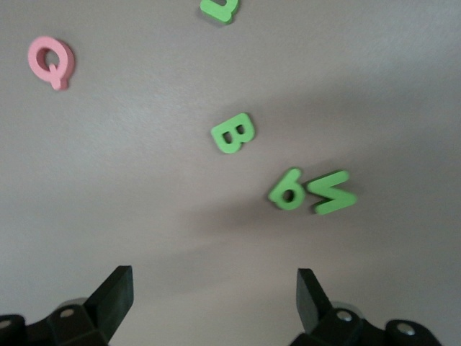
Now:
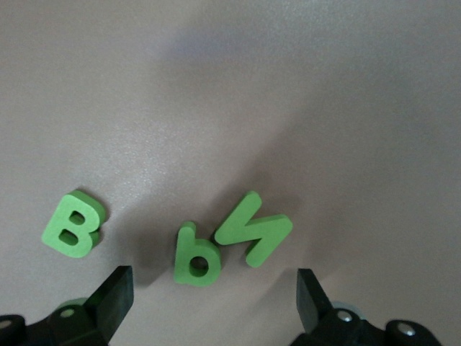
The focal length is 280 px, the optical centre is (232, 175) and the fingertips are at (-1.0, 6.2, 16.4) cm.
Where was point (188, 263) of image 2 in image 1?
[284, 191]
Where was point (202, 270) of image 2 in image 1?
[287, 200]
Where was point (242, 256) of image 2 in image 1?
[312, 205]
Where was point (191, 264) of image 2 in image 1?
[285, 193]
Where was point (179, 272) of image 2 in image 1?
[275, 193]
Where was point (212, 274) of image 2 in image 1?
[292, 205]
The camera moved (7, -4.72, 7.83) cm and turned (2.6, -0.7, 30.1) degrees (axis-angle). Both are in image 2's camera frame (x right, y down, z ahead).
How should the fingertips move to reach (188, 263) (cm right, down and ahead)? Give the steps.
In image 1: (284, 191)
Lens distortion: small
Without the rotation = (284, 191) rotated by (-2.6, 0.7, -30.1) degrees = (292, 174)
Parallax in x = 292 - 188 = 104 px
Pixels from centre = 292 - 232 = 60 px
Depth = (focal length * move right - pixels from centre * move ahead) / parallax = (280 * 7 - 60 * 7.83) / 104 = (1960 - 469.8) / 104 = 1490.2 / 104 = 14.3 cm
Right of the camera = (x - centre x) * depth / focal length = (188 - 232) * 14.3 / 280 = -2.2 cm
Down from the camera = (y - centre y) * depth / focal length = (263 - 175) * 14.3 / 280 = 4.5 cm
Offset = (right, down, depth) - fingertips = (-2.2, 4.5, 14.3) - (-1.0, 6.2, 16.4) = (-1.2, -1.7, -2.1) cm
Would closing now pinch that exact spot? no
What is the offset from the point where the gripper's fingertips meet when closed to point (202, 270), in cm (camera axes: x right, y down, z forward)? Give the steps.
In image 1: (287, 200)
Lens distortion: small
Without the rotation = (287, 200) rotated by (-2.6, 0.7, -30.1) degrees = (299, 180)
Parallax in x = 299 - 202 = 97 px
Pixels from centre = 299 - 232 = 67 px
Depth = (focal length * move right - pixels from centre * move ahead) / parallax = (280 * 7 - 67 * 7.83) / 97 = (1960 - 524.61) / 97 = 1435.39 / 97 = 14.8 cm
Right of the camera = (x - centre x) * depth / focal length = (202 - 232) * 14.8 / 280 = -1.6 cm
Down from the camera = (y - centre y) * depth / focal length = (270 - 175) * 14.8 / 280 = 5.0 cm
Offset = (right, down, depth) - fingertips = (-1.6, 5.0, 14.8) - (-1.0, 6.2, 16.4) = (-0.6, -1.2, -1.6) cm
Would closing now pinch that exact spot? maybe
